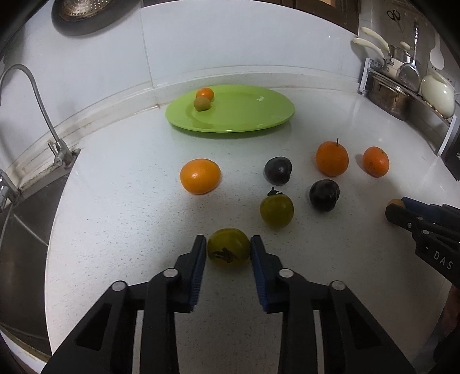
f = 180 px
depth of the green plate:
29 cm.
estimated width of the orange fruit at [200, 175]:
4 cm.
estimated 3D distance, the green fruit at [277, 208] to the green plate at [240, 108]:
23 cm.
